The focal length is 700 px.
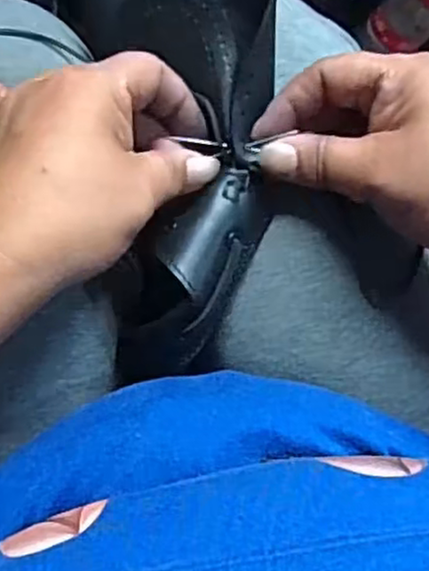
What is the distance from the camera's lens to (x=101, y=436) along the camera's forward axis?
27.2 cm

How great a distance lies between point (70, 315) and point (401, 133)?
0.160m

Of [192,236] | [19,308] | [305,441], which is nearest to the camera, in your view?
[19,308]

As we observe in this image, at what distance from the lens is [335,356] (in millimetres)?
320

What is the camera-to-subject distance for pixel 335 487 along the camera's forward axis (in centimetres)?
21.7

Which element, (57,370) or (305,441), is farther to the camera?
(57,370)

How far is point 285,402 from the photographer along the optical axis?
28.9 centimetres

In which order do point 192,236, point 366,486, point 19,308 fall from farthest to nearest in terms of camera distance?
point 192,236
point 19,308
point 366,486

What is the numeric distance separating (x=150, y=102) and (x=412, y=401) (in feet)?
0.584

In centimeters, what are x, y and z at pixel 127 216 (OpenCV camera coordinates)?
(-3.2, -2.6, 26.2)

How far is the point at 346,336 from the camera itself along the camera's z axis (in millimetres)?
320

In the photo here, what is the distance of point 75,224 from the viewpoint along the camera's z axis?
0.246 m

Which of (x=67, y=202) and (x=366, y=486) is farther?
(x=67, y=202)

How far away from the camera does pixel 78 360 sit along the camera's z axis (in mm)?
316

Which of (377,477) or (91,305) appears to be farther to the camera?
(91,305)

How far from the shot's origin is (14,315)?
240 millimetres

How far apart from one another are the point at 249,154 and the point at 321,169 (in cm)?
3.4

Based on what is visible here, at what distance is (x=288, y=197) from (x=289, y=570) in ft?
0.599

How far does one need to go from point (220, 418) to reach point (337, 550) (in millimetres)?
97

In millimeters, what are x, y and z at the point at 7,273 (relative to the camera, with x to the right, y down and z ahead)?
(-69, -4, 234)

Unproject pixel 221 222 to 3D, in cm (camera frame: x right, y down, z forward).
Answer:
(0.3, -2.8, 30.7)

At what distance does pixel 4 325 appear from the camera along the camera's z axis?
0.238 m
